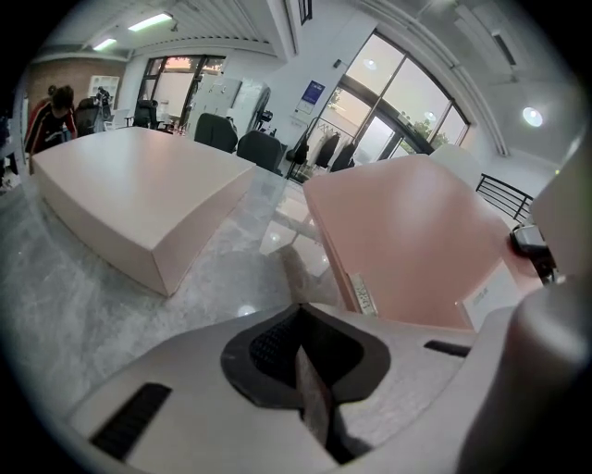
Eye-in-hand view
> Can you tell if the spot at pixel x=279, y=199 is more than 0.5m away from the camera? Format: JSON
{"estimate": false}
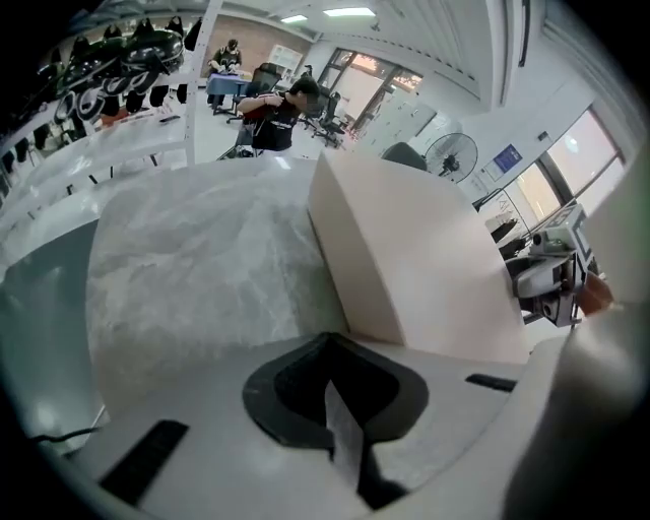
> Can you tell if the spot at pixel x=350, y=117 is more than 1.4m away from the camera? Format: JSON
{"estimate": true}
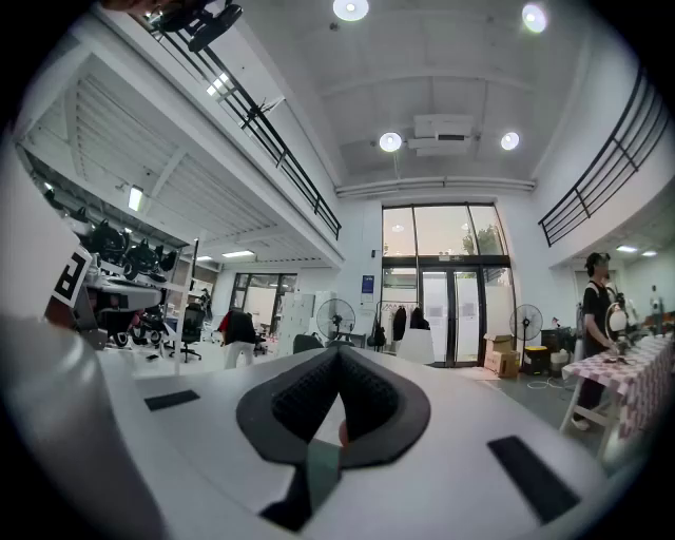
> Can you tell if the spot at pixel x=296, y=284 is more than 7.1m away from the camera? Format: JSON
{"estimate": false}
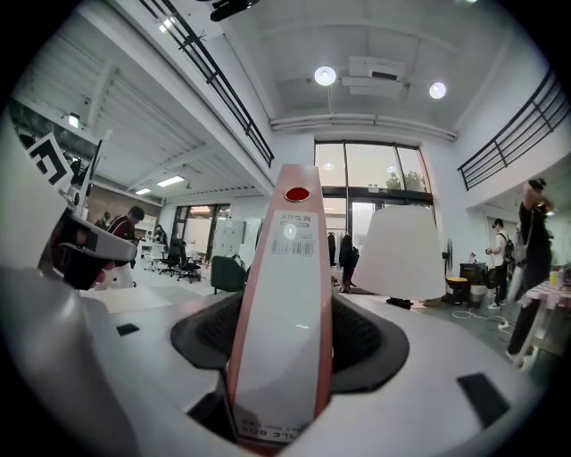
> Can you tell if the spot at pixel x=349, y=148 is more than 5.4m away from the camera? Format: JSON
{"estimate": false}
